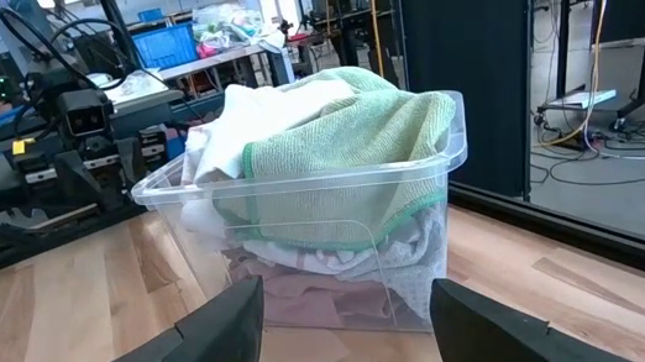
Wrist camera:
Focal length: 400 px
### which direction should the robot hand go, and how much, to face the towel at pixel (x=381, y=127) straight on
(Unit: centimetres) Round it.
right: 4 cm, up: 2 cm

### How far must the jaws travel forward to reach the level of the towel at pixel (x=381, y=127)? (Unit: centimetres) Round it.
approx. 20 cm

